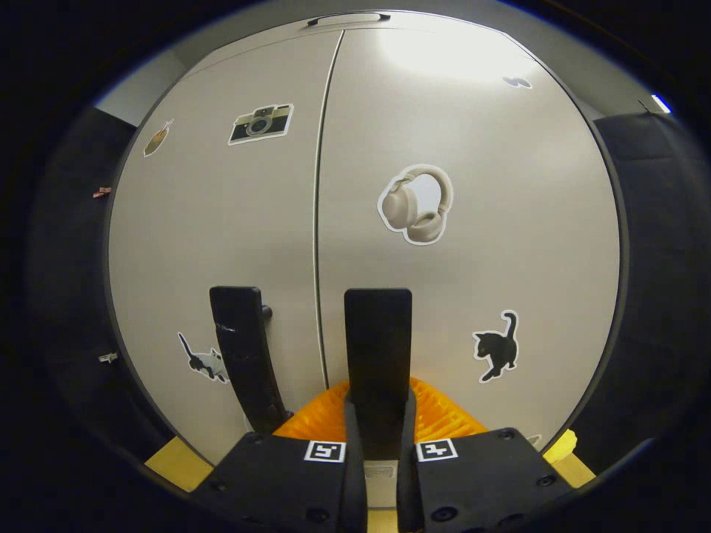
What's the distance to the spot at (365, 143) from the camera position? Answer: about 14.1 cm
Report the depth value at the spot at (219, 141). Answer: about 16.2 cm
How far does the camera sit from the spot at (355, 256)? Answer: about 14.5 cm
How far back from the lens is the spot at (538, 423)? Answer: about 13.4 cm
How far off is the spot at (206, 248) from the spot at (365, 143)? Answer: about 14.9 cm
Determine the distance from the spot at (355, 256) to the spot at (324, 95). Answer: about 15.8 cm
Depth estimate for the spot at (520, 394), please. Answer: about 13.6 cm
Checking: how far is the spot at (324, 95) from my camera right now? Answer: about 14.9 cm
